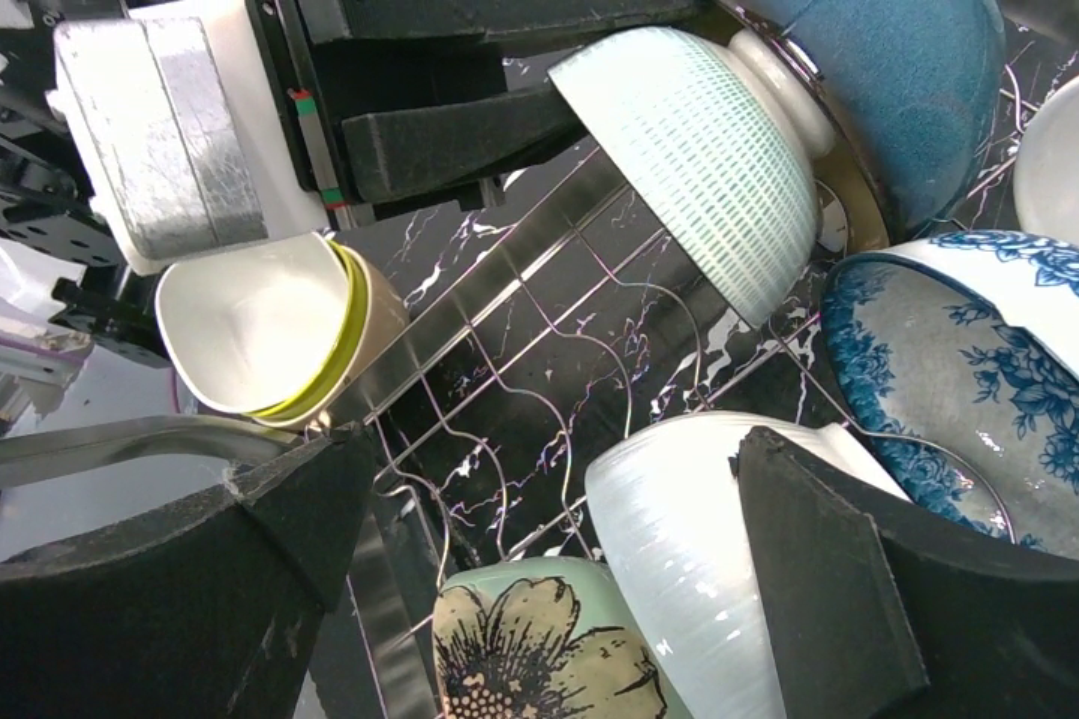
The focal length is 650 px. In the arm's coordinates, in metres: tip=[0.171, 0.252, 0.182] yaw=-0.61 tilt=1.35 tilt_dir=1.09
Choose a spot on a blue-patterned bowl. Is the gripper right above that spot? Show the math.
Blue-patterned bowl: pixel (1015, 355)
Where the gripper would land: (761, 548)
Offset right in the picture ~ 0.104 m
Offset up in the picture ~ 0.040 m
Picture right, in the arm's axes = (cos(yaw), sin(yaw)) = (cos(-0.61), sin(-0.61)) = (0.820, -0.573)
Picture up, in the arm's axes = (-sin(yaw), cos(yaw)) = (0.573, 0.820)
Move = offset right * picture right + offset up * picture up = 0.104 * (0.820, -0.573) + 0.040 * (0.573, 0.820) = (0.108, -0.027) m
New position = tip + move = (0.171, 0.252) + (0.108, -0.027) = (0.279, 0.225) m
Distance to move = sqrt(0.108**2 + (-0.027)**2) = 0.111 m
Lined up (within 0.02 m)? 0.111 >= 0.02, so no
